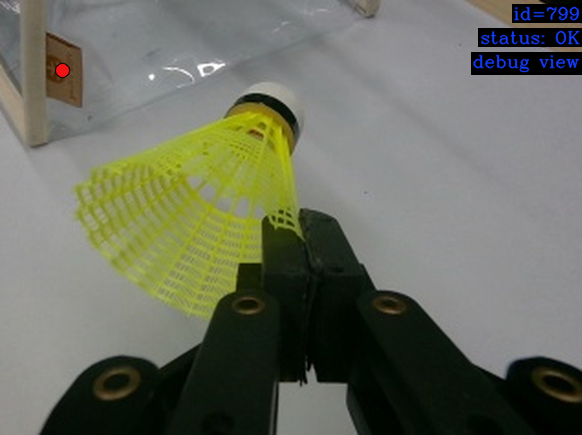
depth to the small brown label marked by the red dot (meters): 0.19
